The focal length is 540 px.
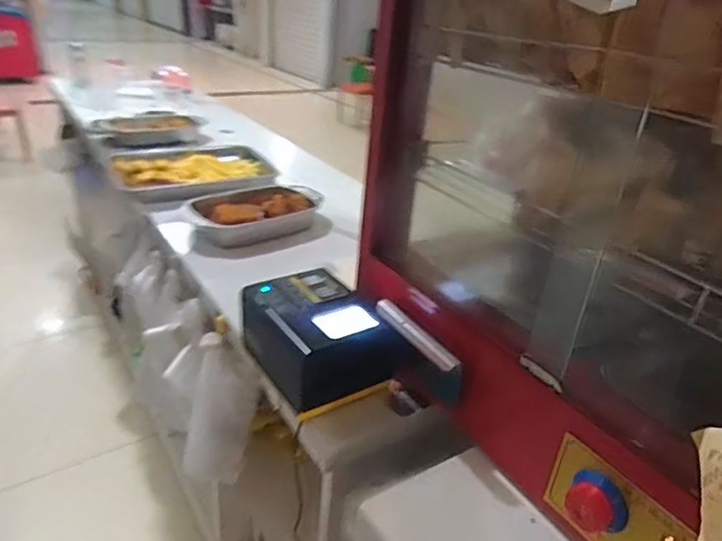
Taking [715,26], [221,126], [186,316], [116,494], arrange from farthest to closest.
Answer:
[221,126], [116,494], [186,316], [715,26]

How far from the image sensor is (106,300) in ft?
8.508

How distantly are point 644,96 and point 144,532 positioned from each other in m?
2.009

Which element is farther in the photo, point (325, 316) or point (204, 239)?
point (204, 239)

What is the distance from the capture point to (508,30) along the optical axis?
0.565 meters

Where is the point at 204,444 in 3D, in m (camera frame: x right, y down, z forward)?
(-0.271, 0.301, 0.940)

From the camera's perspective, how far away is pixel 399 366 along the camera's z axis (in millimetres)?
828

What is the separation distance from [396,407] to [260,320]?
0.711ft

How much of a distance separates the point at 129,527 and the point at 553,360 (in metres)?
1.823

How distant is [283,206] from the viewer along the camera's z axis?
4.105 ft

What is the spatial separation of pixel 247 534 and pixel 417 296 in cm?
95.2

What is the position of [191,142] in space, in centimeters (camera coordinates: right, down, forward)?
(-55.3, -41.8, 177.3)

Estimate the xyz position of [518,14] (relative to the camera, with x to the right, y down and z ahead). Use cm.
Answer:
(16.0, -26.0, 55.2)

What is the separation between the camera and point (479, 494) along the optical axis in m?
0.586

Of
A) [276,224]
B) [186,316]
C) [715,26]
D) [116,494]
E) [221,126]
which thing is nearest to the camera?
[715,26]

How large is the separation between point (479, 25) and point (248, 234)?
694 millimetres

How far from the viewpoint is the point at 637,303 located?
61.3 cm

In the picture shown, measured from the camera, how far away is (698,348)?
0.582 m

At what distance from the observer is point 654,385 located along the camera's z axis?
60.8cm

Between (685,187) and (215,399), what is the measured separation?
762mm

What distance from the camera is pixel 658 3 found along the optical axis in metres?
0.396

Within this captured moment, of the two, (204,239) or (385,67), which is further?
(204,239)
